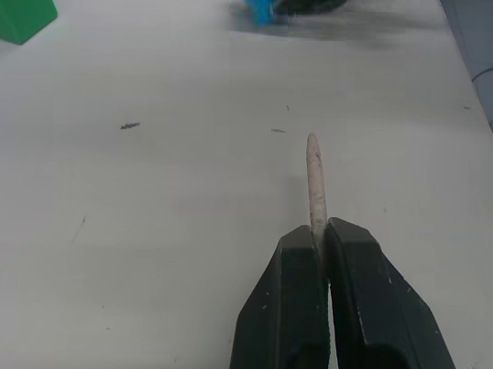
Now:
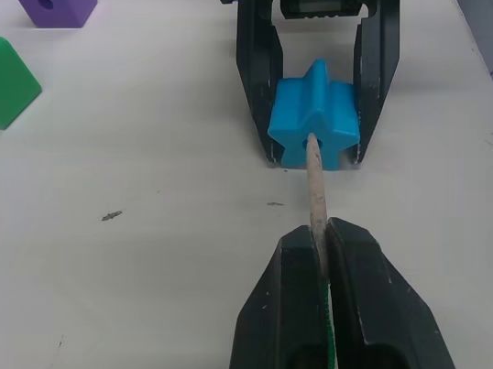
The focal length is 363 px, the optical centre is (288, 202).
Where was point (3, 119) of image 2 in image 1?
[20, 33]
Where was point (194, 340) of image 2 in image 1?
[207, 224]
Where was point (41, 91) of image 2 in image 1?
[57, 16]
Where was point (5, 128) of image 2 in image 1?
[20, 44]
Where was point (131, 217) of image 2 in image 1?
[148, 128]
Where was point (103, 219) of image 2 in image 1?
[122, 127]
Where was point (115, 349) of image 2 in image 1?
[135, 227]
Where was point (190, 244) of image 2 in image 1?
[203, 153]
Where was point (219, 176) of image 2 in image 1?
[229, 104]
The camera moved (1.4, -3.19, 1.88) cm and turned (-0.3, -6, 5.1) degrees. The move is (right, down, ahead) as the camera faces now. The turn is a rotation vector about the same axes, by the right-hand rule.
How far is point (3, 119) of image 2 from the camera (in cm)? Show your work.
Match in image 1: (20, 33)
Lens distortion: too large to triangulate
Depth by eye ≈ 16.0 cm
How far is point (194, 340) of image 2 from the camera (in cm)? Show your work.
Match in image 1: (207, 224)
Lens distortion: small
Corrected for the turn = (207, 224) rotated by (0.3, 6, -5.1) degrees = (248, 227)
Parallax in y = 227 − 340 = -113 px
Pixels from centre = 227 − 202 = 25 px
Depth = (focal length × move down − pixels from centre × move ahead) ÷ parallax = (363 × (-3.19) − 25 × 1.88) ÷ (-113) = (-1157.97 − 47) ÷ (-113) = -1204.97 ÷ (-113) = 10.7 cm
